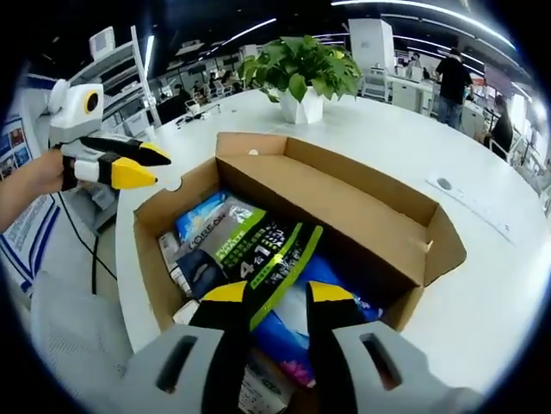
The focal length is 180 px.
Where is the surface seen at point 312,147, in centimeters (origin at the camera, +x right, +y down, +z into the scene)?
(6.4, -10.1, 30.9)

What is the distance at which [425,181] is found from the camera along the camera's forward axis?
0.272 meters

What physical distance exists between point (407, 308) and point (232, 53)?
23.468 ft

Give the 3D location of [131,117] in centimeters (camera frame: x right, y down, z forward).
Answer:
(-157.9, -93.7, 133.8)

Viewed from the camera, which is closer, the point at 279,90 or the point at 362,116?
the point at 279,90

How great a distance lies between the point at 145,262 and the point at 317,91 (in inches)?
19.53

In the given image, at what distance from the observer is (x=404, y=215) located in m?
0.208

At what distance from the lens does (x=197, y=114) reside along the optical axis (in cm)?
91.5

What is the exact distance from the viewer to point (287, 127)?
541 millimetres

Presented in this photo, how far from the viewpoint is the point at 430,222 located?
0.178m

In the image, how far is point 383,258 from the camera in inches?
4.22

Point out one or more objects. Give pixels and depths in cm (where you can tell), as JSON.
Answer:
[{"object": "grey chair", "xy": [69, 335]}, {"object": "cardboard shoe box", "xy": [151, 251], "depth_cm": 18.4}, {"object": "small socket plate", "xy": [443, 184]}, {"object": "potted plant", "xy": [301, 64], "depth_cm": 37.5}]

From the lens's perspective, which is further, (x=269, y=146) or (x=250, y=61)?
(x=250, y=61)

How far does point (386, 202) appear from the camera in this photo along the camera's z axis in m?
0.227

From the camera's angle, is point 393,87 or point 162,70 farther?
point 162,70

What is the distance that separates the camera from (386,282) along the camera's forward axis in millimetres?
109

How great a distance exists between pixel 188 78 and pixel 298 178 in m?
6.708

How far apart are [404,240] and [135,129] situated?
2.294 m
